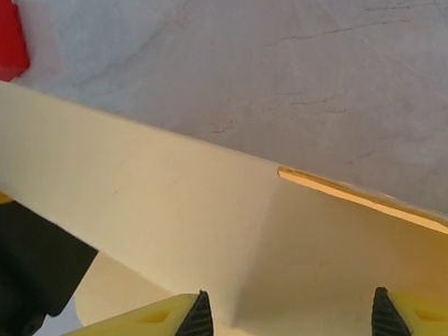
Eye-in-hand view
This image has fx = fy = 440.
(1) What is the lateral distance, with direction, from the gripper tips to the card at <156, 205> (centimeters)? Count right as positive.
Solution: -3.8
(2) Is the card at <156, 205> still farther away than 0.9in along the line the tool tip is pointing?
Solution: yes
